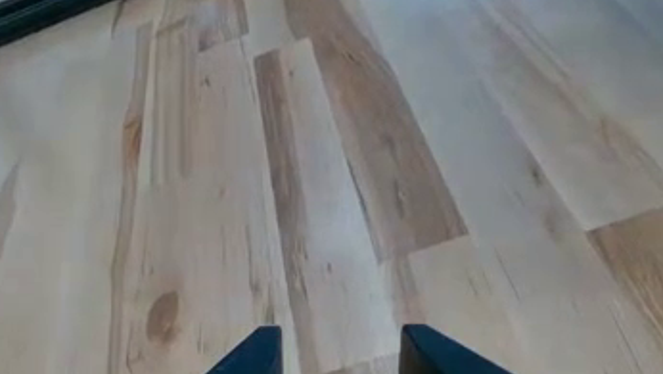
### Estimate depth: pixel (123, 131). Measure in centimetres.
It's about 44.6 cm away.

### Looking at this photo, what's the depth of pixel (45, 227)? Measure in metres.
Somewhere near 0.388 m.

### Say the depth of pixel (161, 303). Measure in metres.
Depth: 0.309 m.

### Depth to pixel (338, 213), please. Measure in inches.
Estimated at 12.7 in.

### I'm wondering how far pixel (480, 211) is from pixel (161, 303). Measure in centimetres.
That's roughly 16.3 cm.

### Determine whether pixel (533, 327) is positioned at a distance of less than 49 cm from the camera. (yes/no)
Yes.

